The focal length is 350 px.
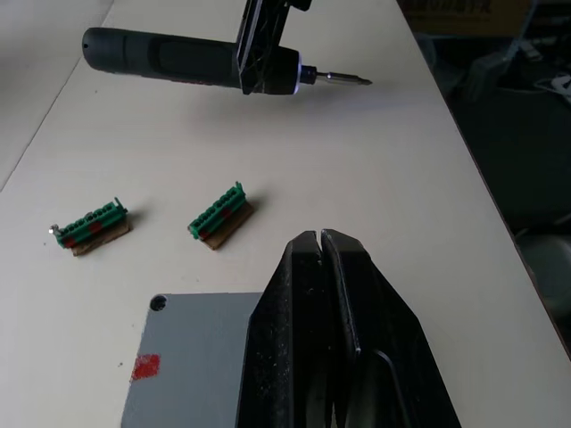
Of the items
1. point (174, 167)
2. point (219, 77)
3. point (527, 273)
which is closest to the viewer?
point (527, 273)

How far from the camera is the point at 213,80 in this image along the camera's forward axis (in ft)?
0.84

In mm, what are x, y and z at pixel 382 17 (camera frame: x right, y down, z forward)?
(118, -238, 422)

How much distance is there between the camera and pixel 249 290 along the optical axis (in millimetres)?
228

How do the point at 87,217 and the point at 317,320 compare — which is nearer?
the point at 317,320

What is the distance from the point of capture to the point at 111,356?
208mm

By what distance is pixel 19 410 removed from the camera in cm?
19.2

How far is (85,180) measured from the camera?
29.2cm

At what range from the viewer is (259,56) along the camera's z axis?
236mm

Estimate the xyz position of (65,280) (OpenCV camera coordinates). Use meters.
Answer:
(-0.151, 0.046, 0.239)

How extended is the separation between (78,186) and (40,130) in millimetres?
97

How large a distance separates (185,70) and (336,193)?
143 millimetres

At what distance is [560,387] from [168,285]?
0.23 metres

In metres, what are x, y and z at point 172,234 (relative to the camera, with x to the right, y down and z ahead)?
(-0.083, 0.015, 0.256)

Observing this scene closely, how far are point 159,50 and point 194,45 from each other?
2.6 cm

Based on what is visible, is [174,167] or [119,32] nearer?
[119,32]

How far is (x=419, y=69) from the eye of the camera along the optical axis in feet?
1.16

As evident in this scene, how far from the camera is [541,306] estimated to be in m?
0.21

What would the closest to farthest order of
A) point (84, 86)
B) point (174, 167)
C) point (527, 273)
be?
point (527, 273) < point (174, 167) < point (84, 86)

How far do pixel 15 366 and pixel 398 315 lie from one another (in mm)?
242

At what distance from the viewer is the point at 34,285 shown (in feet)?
0.78

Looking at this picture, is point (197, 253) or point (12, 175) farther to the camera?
point (12, 175)

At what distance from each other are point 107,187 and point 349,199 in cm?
19.5
